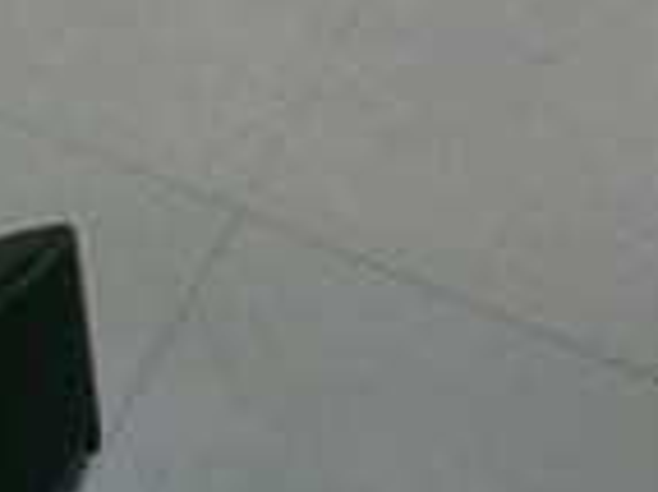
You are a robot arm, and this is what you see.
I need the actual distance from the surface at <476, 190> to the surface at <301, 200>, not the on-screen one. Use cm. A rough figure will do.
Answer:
3 cm
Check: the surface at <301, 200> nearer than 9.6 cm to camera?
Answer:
no
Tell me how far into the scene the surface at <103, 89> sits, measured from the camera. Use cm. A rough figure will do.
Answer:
22 cm
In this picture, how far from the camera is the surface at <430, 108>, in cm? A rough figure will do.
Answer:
20 cm
